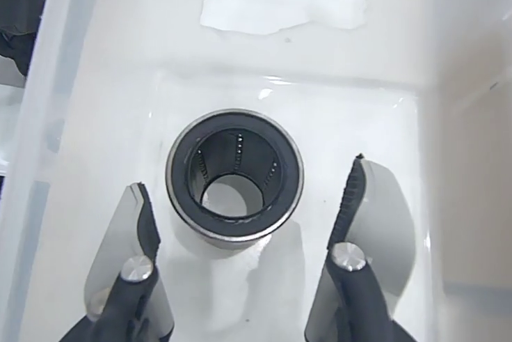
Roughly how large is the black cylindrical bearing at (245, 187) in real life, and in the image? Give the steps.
True size: about 5.2 cm
Opposite edges: (186, 128), (282, 224)
Size in the image = sqrt((282 - 186)^2 + (224 - 128)^2) = 136 px
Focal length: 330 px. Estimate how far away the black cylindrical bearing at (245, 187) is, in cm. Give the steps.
Distance from the camera = focal length * true size / size in the image = 330 * 5.2 / 136 = 12.6 cm
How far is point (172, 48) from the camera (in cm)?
19.6
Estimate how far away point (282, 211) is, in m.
0.122
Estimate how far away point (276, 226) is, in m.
0.121
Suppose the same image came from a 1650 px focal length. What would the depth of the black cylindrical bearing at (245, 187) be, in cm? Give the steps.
Distance from the camera = focal length * true size / size in the image = 1650 * 5.2 / 136 = 63.1 cm
